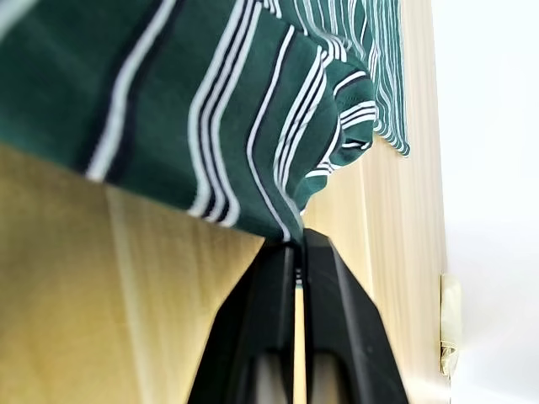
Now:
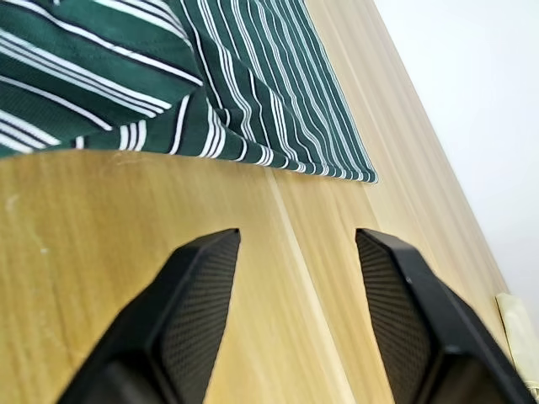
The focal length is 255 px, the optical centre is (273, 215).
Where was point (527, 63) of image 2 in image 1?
out of view
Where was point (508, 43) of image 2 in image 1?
out of view
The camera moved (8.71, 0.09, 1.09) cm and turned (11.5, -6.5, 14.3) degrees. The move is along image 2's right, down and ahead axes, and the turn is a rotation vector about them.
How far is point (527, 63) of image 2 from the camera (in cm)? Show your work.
Same point in image 1: out of view, so can't triangulate
Depth by eye: about 46.9 cm
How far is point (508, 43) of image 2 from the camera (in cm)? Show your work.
Same point in image 1: out of view, so can't triangulate
Depth by eye: about 48.1 cm
